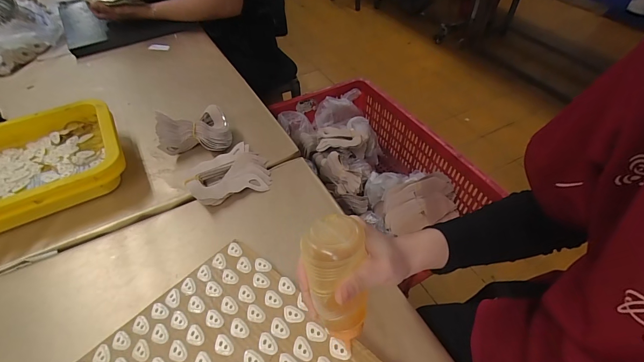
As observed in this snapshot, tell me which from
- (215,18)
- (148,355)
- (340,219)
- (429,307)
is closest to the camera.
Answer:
(340,219)

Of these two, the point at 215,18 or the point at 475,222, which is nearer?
the point at 475,222

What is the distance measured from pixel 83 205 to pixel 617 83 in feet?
2.06

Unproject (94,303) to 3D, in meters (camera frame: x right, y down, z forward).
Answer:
(-0.275, 0.149, 0.404)

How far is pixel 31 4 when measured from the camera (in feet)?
2.89

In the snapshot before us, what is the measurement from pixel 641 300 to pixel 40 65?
3.582 feet

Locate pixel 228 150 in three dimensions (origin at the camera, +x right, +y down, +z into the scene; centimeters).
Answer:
(-15.8, -5.2, 56.0)

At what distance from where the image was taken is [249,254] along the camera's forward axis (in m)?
0.44

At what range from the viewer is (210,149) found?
0.56 meters

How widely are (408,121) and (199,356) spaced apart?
0.74m

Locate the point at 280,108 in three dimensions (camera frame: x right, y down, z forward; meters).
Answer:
(-0.119, -0.210, 0.955)

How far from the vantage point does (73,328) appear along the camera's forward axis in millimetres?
386

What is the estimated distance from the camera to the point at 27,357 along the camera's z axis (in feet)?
1.21

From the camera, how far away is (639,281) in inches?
8.52

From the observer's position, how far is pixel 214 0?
856 millimetres

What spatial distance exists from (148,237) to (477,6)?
2.35 meters

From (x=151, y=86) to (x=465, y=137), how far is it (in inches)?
56.00

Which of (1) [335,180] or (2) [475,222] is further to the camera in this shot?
(1) [335,180]

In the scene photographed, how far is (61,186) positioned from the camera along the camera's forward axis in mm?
453

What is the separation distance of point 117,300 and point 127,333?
0.167ft

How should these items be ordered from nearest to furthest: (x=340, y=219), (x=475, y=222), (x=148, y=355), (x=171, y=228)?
(x=340, y=219) < (x=148, y=355) < (x=475, y=222) < (x=171, y=228)

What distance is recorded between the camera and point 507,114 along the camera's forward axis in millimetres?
1740

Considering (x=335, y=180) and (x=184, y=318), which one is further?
(x=335, y=180)
